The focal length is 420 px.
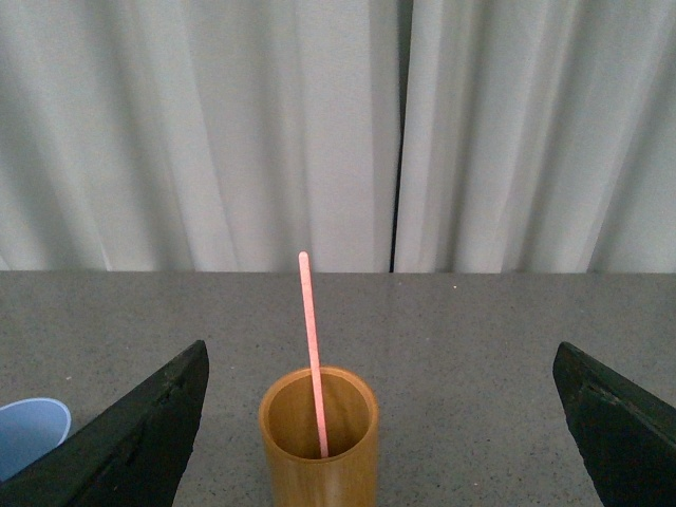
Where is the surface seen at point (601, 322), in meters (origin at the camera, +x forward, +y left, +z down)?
(0.558, -0.351, 0.085)

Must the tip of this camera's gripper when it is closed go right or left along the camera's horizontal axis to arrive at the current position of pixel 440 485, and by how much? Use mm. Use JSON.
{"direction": "right", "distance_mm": 81}

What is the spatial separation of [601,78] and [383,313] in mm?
412

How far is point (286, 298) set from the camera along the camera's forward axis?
24.15 inches

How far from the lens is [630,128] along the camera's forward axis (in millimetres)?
543

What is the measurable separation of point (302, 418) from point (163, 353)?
0.273 m

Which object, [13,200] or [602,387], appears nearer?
[602,387]

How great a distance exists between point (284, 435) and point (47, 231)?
23.87 inches

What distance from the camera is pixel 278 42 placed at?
20.76 inches

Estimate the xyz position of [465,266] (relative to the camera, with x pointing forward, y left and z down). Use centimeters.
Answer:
(68.1, -20.5, 1.3)

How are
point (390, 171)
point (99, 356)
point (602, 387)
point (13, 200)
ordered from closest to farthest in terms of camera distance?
point (602, 387), point (99, 356), point (390, 171), point (13, 200)

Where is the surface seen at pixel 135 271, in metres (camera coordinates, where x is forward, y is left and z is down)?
(0.686, 0.333, 0.021)

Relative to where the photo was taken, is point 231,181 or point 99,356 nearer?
point 99,356

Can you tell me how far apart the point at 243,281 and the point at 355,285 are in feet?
0.570

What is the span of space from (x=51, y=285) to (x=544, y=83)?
0.771m

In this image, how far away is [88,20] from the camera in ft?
1.681

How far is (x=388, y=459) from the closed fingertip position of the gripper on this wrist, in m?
0.333

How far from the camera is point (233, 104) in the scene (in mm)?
551

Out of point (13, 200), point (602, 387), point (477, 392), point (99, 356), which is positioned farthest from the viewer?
point (13, 200)

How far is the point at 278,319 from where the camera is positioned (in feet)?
1.877

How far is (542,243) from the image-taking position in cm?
67.3

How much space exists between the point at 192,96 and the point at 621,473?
1.887ft

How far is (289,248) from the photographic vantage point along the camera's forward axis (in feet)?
2.257

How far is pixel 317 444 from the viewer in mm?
337

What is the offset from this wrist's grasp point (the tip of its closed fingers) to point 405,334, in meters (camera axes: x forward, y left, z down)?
(0.443, -0.078, 0.075)

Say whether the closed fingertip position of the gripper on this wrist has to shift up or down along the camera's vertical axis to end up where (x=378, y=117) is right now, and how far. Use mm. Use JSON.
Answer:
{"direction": "up", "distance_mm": 207}

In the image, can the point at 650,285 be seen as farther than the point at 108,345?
Yes
